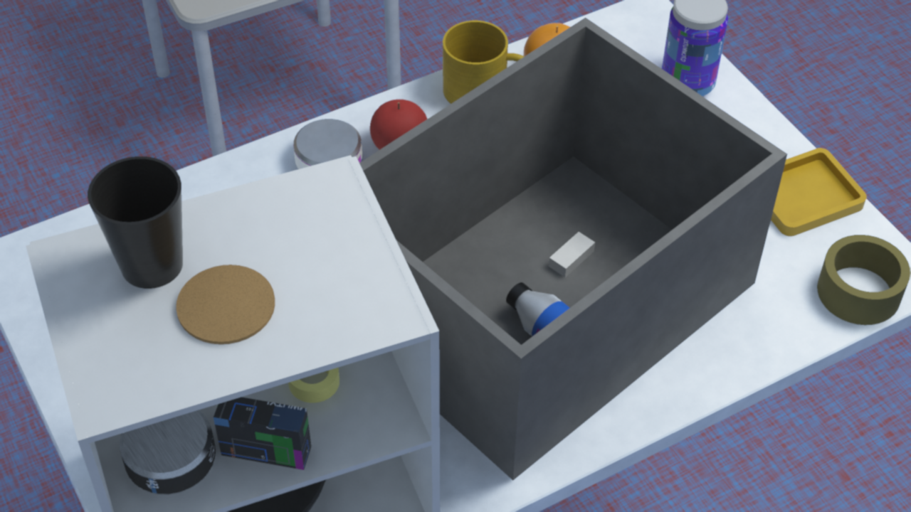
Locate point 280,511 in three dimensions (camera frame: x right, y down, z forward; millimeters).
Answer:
(-182, 265, 1555)

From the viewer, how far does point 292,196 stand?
139.3 cm

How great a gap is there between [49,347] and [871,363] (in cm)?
162.3

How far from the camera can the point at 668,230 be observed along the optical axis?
5.977 ft

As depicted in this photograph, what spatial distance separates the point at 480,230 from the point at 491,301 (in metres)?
0.112

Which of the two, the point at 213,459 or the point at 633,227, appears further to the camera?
the point at 633,227

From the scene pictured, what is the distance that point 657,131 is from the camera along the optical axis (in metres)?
1.740

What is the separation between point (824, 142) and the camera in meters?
3.129

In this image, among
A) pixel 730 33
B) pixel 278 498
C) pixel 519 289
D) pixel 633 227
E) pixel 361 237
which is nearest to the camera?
pixel 361 237

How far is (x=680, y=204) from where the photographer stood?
1.783 m

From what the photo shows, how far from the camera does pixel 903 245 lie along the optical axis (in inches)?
71.36

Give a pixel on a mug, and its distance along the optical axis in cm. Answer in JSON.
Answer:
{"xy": [472, 49], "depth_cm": 198.1}

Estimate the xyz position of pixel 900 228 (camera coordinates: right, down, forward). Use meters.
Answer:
(0.884, -0.054, 2.976)

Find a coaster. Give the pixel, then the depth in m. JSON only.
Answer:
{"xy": [225, 304], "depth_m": 1.306}

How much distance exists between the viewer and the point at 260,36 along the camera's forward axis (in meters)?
3.331

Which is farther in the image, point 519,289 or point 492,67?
point 492,67

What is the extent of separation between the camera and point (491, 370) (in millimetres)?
1492

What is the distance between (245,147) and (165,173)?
0.628 metres

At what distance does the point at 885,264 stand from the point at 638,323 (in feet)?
1.190
